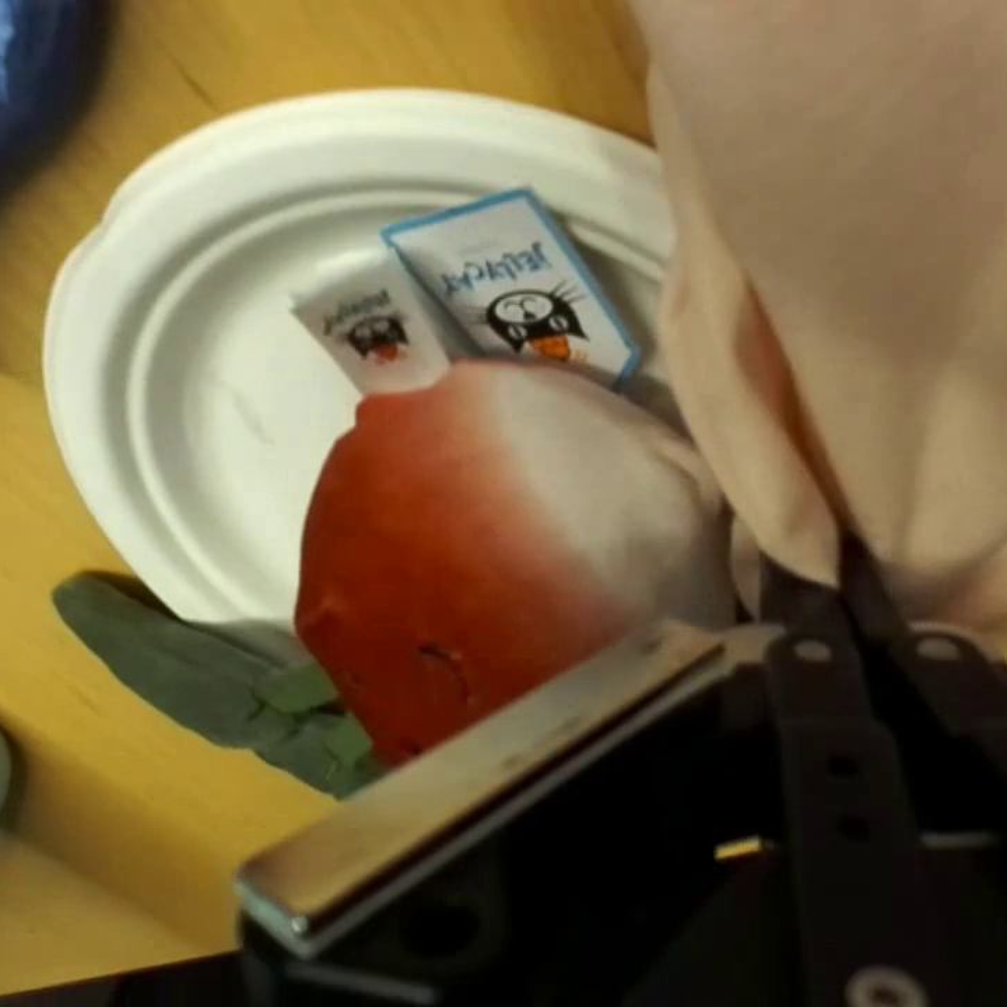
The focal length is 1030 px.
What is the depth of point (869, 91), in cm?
13.4
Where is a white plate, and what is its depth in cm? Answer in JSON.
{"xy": [158, 351], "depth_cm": 19.3}
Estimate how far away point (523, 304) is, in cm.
17.6
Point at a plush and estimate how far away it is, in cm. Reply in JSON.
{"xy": [480, 546], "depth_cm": 15.2}
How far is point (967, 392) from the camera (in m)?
0.145
